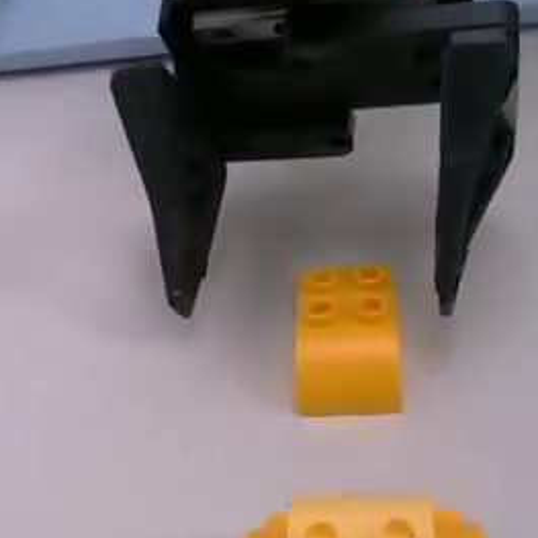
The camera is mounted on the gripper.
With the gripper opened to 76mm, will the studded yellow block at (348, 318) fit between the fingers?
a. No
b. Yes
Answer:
b. Yes
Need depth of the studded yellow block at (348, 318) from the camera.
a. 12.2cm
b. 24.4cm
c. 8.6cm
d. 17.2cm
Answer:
b. 24.4cm
